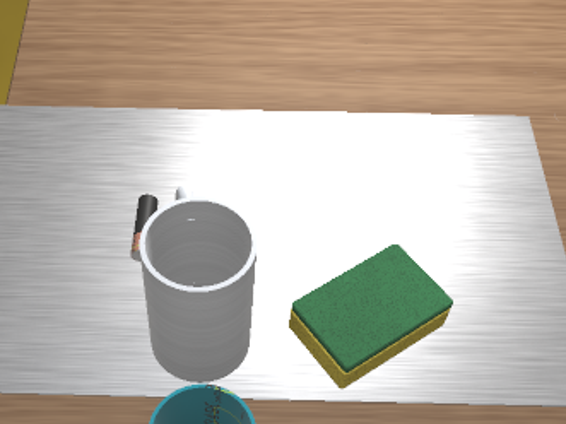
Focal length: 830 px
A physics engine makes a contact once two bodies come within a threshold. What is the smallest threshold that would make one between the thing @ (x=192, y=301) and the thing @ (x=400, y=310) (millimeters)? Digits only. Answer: 26
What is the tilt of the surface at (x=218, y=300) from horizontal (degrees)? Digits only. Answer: 90
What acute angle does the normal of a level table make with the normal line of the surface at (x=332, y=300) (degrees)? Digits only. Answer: 0
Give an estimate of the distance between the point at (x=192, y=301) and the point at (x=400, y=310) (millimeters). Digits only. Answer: 150
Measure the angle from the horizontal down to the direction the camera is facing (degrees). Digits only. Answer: 51
